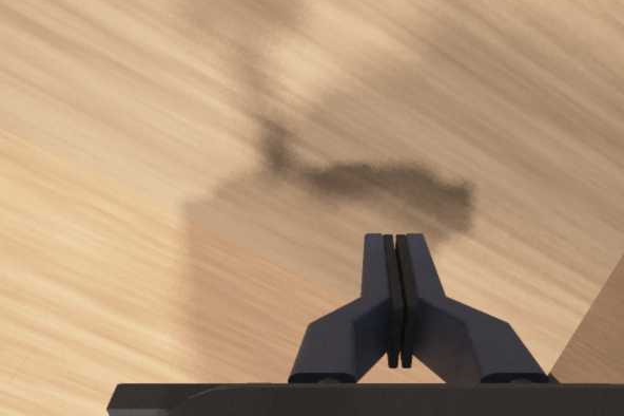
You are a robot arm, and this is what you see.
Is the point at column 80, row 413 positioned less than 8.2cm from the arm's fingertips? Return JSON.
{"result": false}
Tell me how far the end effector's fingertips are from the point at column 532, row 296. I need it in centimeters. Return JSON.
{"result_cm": 11.5}
